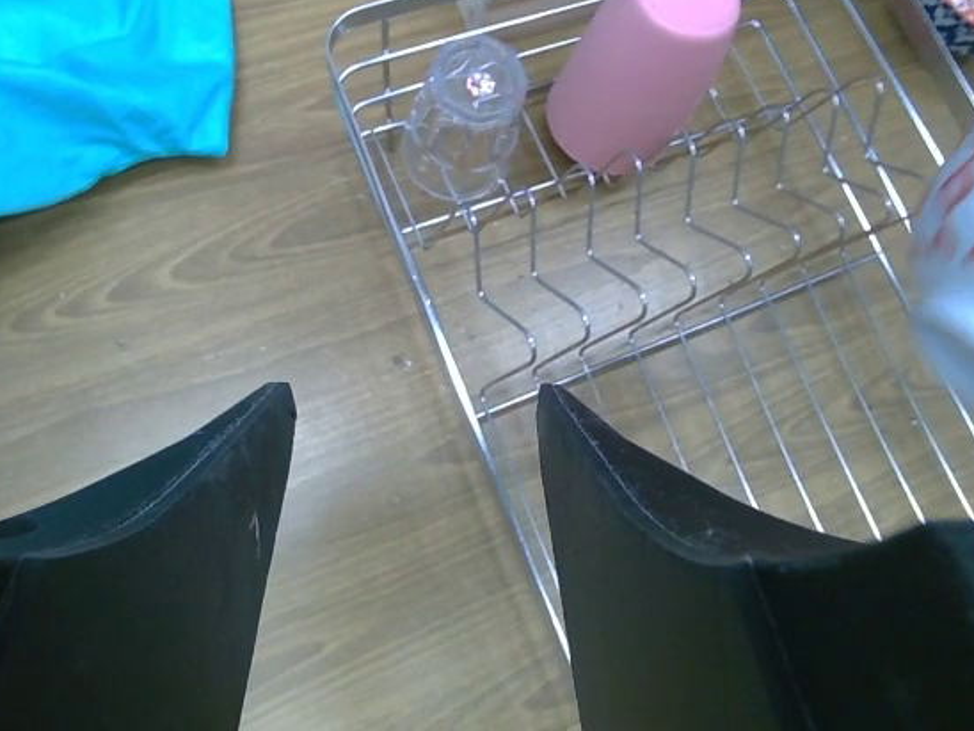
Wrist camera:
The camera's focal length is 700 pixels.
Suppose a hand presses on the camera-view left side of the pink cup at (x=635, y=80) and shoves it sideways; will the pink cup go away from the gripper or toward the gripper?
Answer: Away from the gripper
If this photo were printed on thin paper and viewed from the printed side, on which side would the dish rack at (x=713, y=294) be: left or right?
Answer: Right
